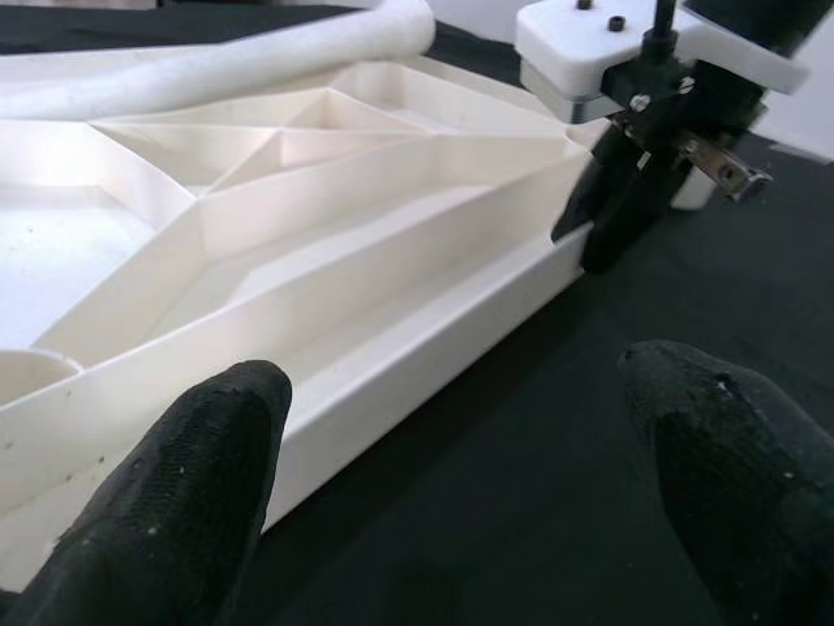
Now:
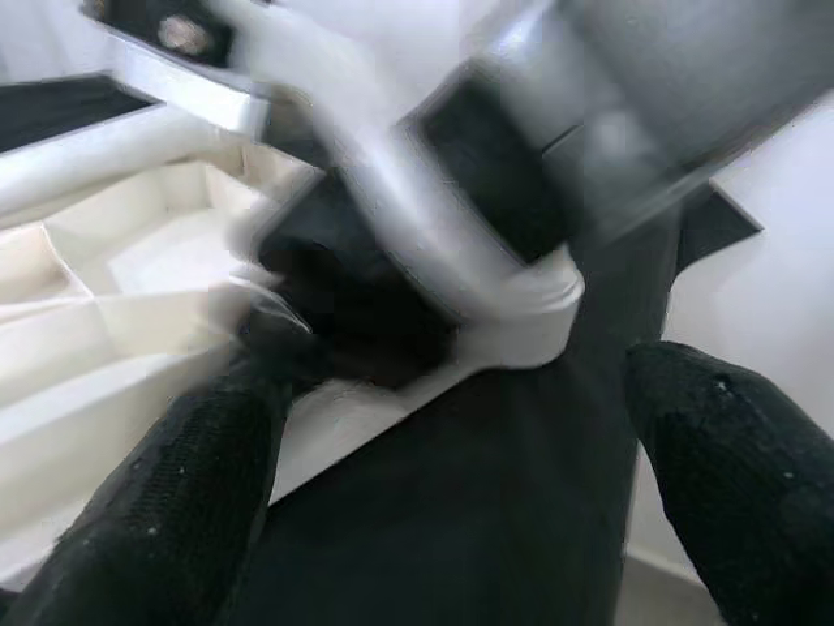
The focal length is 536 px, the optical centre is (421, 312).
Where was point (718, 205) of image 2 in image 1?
out of view
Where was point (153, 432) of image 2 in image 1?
on the gripper
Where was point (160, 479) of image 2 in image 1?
on the gripper
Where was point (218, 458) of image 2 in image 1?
on the gripper
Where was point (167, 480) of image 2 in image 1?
on the gripper
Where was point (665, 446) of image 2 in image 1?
on the gripper
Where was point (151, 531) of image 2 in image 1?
on the gripper
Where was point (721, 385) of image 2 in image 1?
on the gripper
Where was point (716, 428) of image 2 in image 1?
on the gripper
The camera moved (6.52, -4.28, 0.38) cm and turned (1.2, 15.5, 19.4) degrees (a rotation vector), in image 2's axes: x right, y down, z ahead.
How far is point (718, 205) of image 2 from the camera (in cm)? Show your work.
Same point in image 1: out of view, so can't triangulate
Depth ≈ 55.2 cm
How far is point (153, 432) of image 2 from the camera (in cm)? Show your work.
Same point in image 1: it moves with the camera, so can't triangulate
Depth ≈ 7.4 cm
